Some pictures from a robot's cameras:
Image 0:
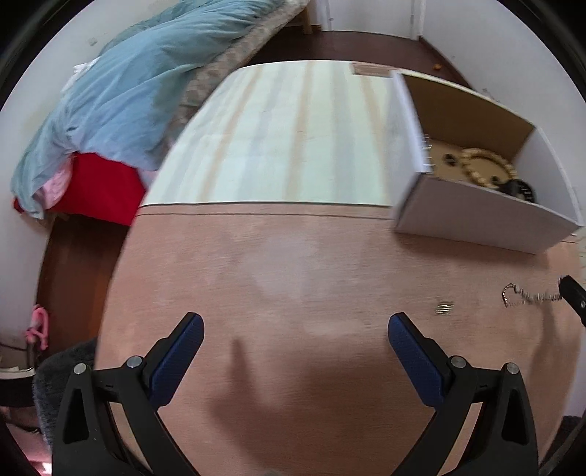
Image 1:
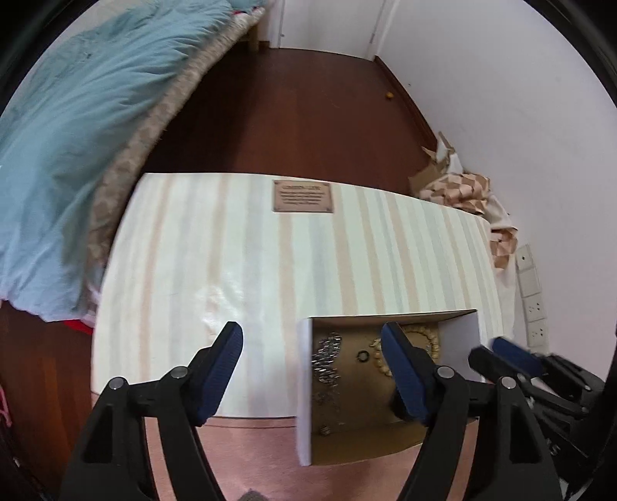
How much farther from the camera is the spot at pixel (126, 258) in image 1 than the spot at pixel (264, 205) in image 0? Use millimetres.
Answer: 47
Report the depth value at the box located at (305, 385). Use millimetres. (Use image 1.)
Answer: 151
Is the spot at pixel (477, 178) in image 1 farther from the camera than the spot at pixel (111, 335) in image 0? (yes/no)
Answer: Yes
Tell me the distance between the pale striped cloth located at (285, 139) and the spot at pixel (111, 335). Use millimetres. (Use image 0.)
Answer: 268
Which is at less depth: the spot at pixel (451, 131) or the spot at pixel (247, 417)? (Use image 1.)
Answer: spot at pixel (247, 417)
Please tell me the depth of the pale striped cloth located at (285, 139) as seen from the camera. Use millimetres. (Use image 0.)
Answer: 206
